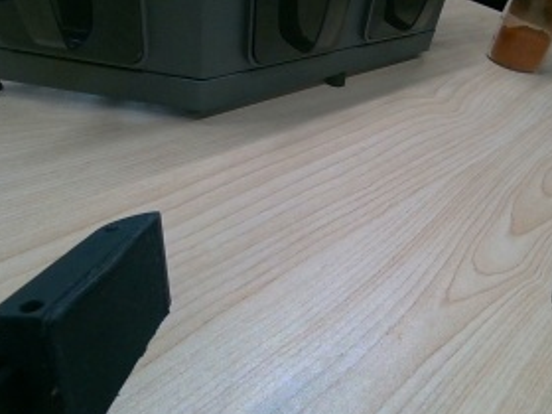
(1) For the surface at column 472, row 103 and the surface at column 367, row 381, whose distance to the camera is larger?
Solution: surface at column 472, row 103
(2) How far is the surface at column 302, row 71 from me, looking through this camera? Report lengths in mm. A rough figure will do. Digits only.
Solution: 342
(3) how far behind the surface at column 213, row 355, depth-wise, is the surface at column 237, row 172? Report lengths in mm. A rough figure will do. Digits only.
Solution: 96
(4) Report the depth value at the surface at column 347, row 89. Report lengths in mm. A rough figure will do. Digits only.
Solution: 383
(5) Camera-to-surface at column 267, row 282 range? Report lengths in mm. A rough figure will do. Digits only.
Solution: 203
